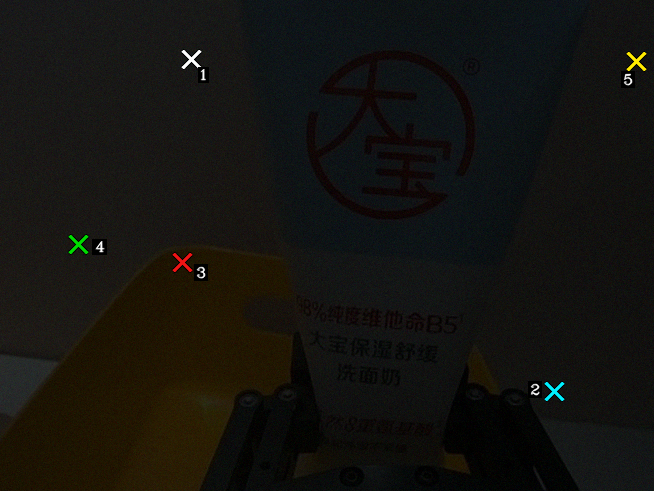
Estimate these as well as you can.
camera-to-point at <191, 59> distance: 36.2cm
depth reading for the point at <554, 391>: 47.3cm
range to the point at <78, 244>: 40.7cm
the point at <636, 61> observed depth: 37.0cm
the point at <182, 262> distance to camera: 37.9cm
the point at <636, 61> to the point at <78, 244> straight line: 41.5cm
